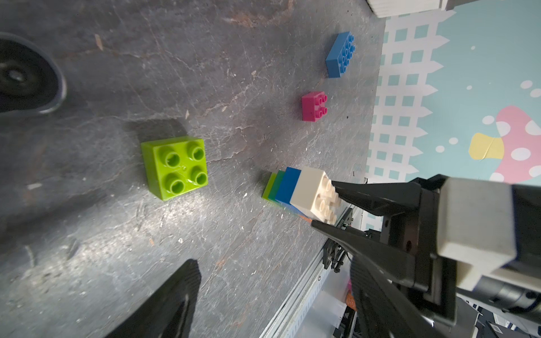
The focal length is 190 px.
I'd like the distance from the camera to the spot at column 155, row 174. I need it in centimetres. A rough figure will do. 11 cm
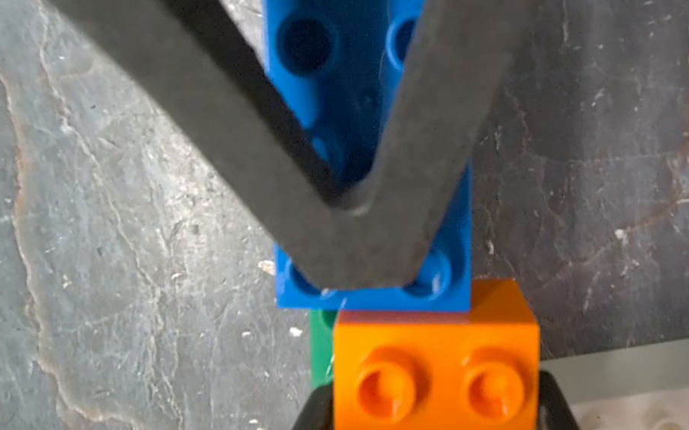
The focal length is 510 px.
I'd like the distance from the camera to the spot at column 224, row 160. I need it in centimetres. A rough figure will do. 7 cm
